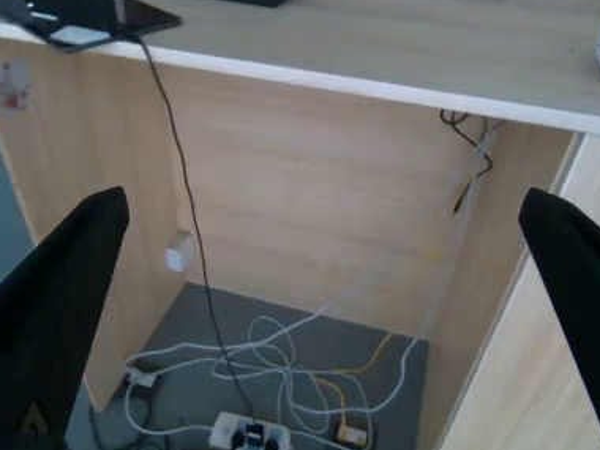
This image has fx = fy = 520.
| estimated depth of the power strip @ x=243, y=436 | 115 centimeters. |
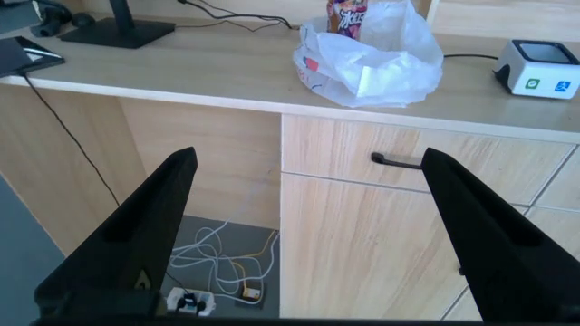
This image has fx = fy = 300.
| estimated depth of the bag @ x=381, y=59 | 40 centimeters. |
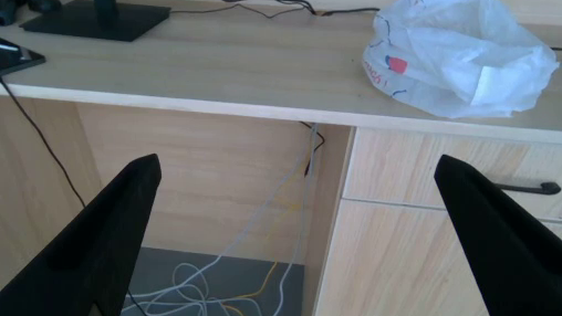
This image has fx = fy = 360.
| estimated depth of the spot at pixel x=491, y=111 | 45 centimeters. |
